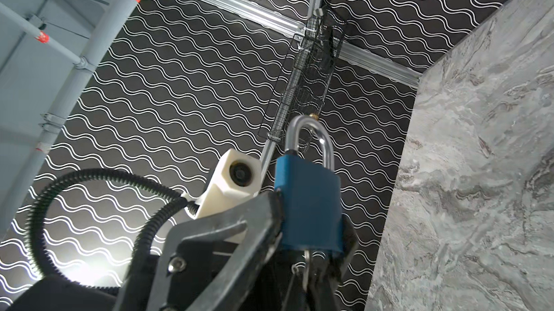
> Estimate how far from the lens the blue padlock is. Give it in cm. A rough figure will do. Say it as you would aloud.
Ten centimetres.
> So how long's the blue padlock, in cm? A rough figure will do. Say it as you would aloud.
Six centimetres.
